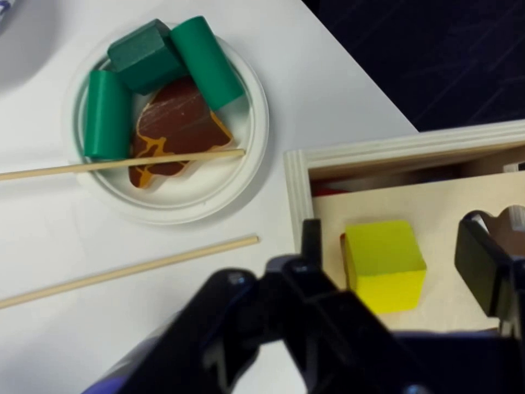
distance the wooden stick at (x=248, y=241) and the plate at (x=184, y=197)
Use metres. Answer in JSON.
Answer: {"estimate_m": 0.060}
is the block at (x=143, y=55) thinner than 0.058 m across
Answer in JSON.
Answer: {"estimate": true}
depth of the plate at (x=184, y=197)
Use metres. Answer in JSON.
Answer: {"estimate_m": 0.312}
